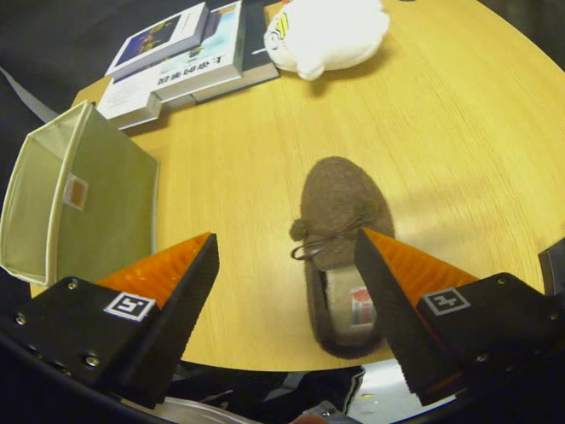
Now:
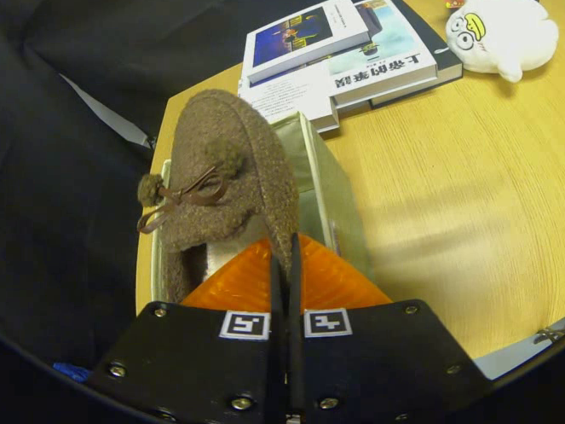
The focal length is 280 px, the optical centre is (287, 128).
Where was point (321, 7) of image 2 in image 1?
[180, 15]
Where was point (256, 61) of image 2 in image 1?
[119, 62]
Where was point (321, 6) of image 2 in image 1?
[181, 14]
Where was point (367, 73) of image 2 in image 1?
[181, 73]
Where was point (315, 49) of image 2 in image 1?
[155, 52]
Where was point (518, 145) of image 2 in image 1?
[308, 144]
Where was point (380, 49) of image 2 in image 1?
[202, 51]
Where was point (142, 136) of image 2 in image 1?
hidden
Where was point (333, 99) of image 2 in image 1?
[155, 94]
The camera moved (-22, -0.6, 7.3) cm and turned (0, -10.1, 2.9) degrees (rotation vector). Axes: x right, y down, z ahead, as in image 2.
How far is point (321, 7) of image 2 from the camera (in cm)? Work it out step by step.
In image 1: (180, 15)
Lens distortion: too large to triangulate
Depth by eye ≈ 51.5 cm
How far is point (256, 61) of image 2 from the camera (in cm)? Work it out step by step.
In image 1: (119, 62)
Lens distortion: too large to triangulate
Depth by eye ≈ 49.0 cm
